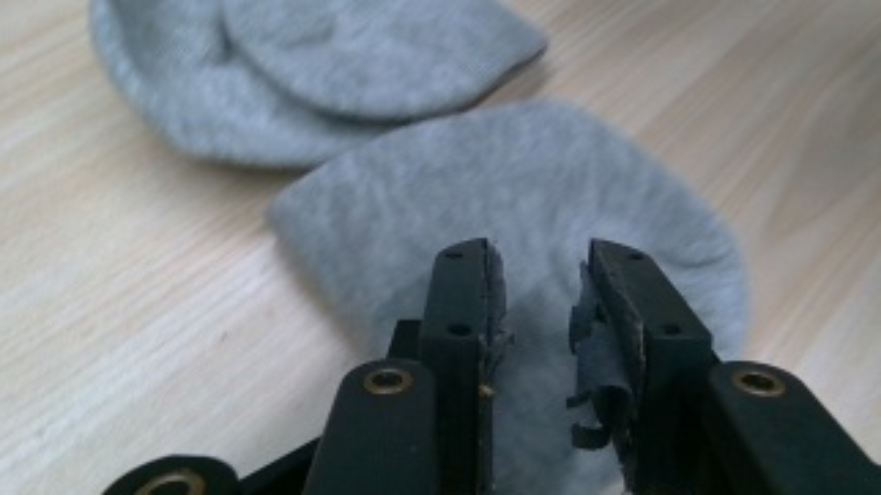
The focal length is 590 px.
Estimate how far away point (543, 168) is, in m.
0.108
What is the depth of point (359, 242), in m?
0.101
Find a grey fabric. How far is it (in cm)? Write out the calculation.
Pixel: (376, 34)
Opposite edges: (228, 27), (532, 27)
Span in the image = 532 - 228 = 304 px
Actual span: about 7.3 cm
Depth = focal length * actual span / span in the image = 590 * 7.3 / 304 = 14.2 cm
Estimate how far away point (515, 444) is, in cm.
9.7
